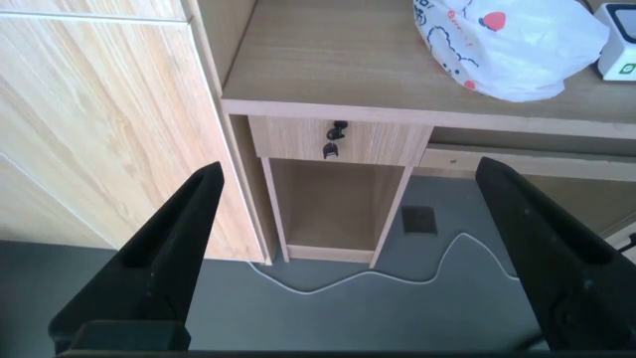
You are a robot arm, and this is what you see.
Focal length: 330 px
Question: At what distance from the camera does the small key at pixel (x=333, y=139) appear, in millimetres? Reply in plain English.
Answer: The depth of the small key at pixel (x=333, y=139) is 507mm.

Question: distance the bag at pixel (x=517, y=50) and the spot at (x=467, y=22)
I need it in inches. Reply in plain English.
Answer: The Euclidean distance from the bag at pixel (x=517, y=50) to the spot at (x=467, y=22) measures 2.8in.

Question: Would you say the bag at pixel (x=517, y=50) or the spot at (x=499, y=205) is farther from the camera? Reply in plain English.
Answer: Comparing how far the bag at pixel (x=517, y=50) and the spot at (x=499, y=205) are from the camera, the farther is the bag at pixel (x=517, y=50).

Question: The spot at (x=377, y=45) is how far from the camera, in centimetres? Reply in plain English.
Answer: The depth of the spot at (x=377, y=45) is 54.6cm.

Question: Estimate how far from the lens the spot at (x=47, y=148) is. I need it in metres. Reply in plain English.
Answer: The range from the camera to the spot at (x=47, y=148) is 0.600m.

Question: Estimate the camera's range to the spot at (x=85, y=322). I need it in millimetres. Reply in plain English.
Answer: The spot at (x=85, y=322) has a depth from the camera of 68mm.

